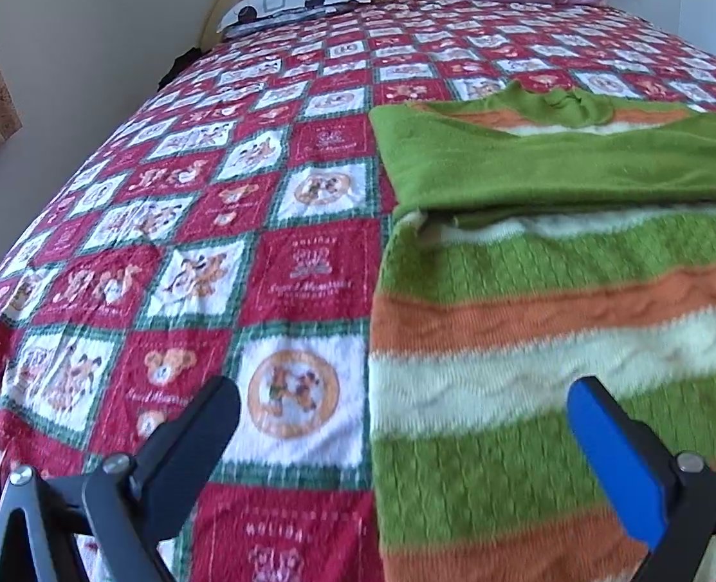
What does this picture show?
A wrist-camera view of a striped knit garment laid out on a bed with a checkered, cartoon-print cover.
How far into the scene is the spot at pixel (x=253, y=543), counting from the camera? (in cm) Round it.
15 centimeters.
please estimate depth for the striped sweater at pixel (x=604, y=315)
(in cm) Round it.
18 centimeters.
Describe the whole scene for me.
A knitted garment with green, orange and cream stripes lies on a bed, with its plain green sleeves folded across the top. The bed is covered with a red, white and green patchwork-patterned cover printed with cartoon figures. Two dark gripper fingers reach in from the bottom corners, and pale walls show at the top.
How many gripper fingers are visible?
There are two gripper fingers visible.
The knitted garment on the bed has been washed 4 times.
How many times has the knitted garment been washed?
4 times
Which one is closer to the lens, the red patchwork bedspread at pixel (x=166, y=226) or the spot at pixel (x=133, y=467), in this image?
The spot at pixel (x=133, y=467).
